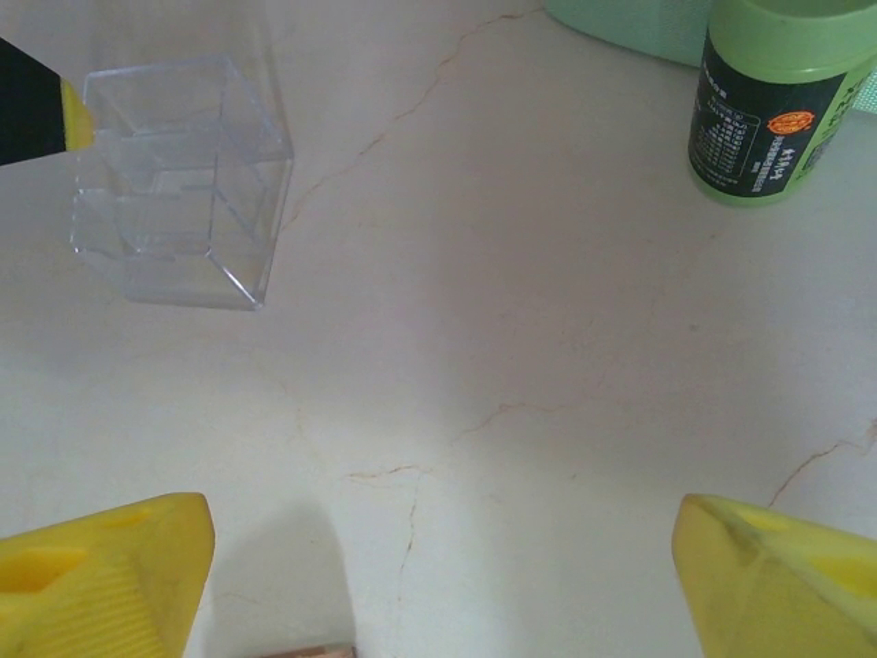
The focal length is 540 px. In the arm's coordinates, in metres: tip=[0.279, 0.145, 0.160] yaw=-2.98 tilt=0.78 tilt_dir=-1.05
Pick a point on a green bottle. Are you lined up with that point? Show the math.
Green bottle: at (768, 103)
Going straight down, the gripper lands at: (553, 491)
Offset right in the picture: about 0.080 m
Offset up in the picture: about 0.119 m
Picture right, in the arm's axes = (cos(yaw), sin(yaw)) = (cos(-2.98), sin(-2.98)) = (-0.987, -0.161)
Picture up, in the arm's axes = (-sin(yaw), cos(yaw)) = (0.161, -0.987)
Move = offset right * picture right + offset up * picture up = 0.080 * (-0.987, -0.161) + 0.119 * (0.161, -0.987) = (-0.060, -0.130) m
Goal = tip + move = (0.279, 0.145) + (-0.060, -0.130) = (0.219, 0.015) m
Distance to move = sqrt((-0.060)^2 + (-0.130)^2) = 0.143 m
Lined up (within 0.02 m)? 0.143 >= 0.02, so no
